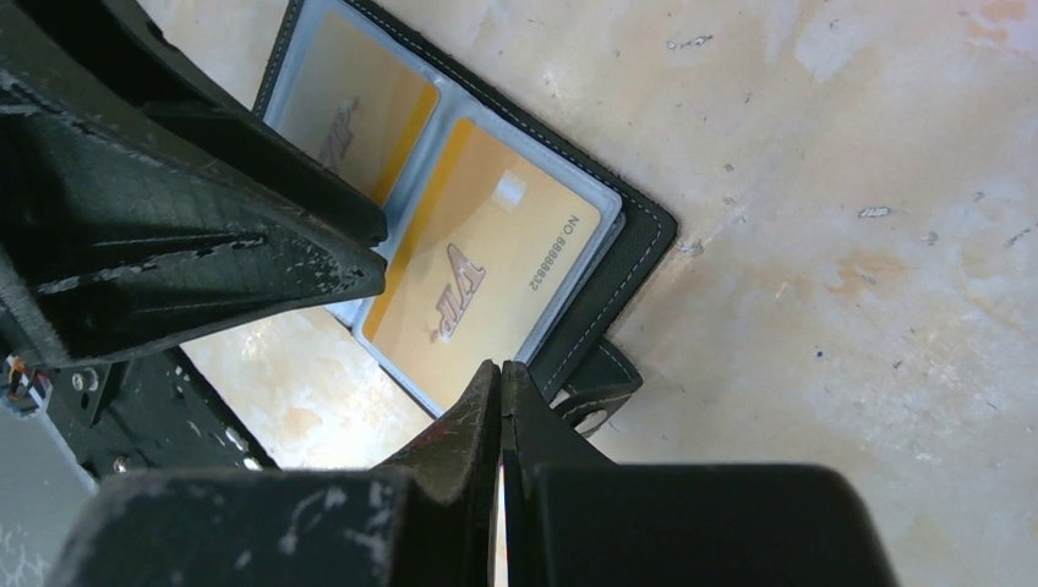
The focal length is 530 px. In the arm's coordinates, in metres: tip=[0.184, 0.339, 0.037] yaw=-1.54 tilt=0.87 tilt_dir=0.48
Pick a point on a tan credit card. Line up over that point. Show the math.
Tan credit card: pixel (502, 226)
Spot straight below the gripper: (532, 357)
Offset right in the image ≈ -0.010 m
Offset up in the image ≈ 0.040 m
Image right, in the arm's axes = (cos(yaw), sin(yaw)) = (cos(-1.54), sin(-1.54)) = (0.031, -1.000)
Image up, in the arm's axes = (-sin(yaw), cos(yaw)) = (1.000, 0.031)
Move = offset right * image right + offset up * image up = -0.010 * (0.031, -1.000) + 0.040 * (1.000, 0.031) = (0.040, 0.011) m
Goal = tip + move = (0.184, 0.339) + (0.040, 0.011) = (0.224, 0.350) m
Distance to move = sqrt(0.040^2 + 0.011^2) = 0.041 m
Lined up already (within 0.02 m)? 0.041 >= 0.02, so no
